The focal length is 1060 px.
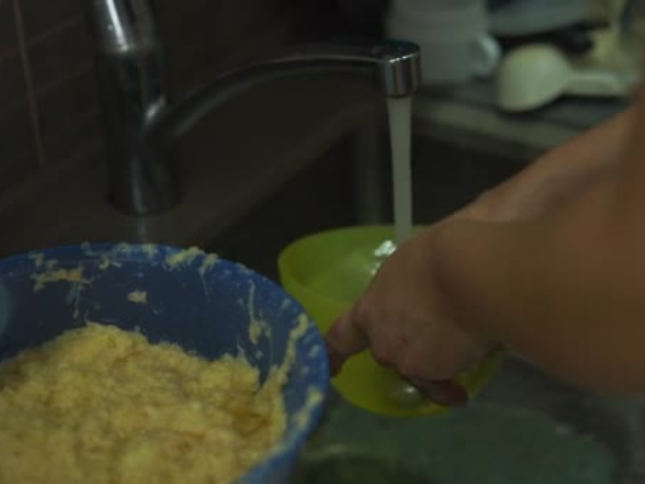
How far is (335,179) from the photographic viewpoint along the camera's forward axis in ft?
3.66

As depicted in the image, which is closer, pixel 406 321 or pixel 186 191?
pixel 406 321

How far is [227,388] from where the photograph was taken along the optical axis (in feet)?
1.99

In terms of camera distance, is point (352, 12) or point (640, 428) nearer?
point (640, 428)

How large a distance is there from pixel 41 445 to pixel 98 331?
91 mm

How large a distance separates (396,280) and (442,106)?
1.81 ft

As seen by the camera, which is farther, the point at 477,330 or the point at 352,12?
the point at 352,12

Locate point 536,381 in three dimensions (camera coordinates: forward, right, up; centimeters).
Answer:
(99, 20, -13)

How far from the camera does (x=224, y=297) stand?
0.61m

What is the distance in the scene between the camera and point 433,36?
43.4 inches

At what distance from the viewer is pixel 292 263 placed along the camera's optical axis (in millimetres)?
799

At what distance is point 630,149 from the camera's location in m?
0.41

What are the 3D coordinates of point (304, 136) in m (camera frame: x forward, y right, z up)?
(1.07, -0.02, 0.11)

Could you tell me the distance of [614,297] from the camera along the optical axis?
421 mm

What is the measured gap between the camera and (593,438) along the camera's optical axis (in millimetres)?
947

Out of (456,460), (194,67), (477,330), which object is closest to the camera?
(477,330)

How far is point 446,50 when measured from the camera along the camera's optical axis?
1113mm

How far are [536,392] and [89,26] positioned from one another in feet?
1.68

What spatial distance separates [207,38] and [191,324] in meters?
0.54

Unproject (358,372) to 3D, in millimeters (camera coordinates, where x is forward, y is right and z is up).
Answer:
(722, 25, -89)

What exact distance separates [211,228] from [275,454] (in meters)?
0.49

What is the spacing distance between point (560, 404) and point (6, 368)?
1.77ft

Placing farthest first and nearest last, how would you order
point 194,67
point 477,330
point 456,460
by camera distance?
point 194,67 → point 456,460 → point 477,330
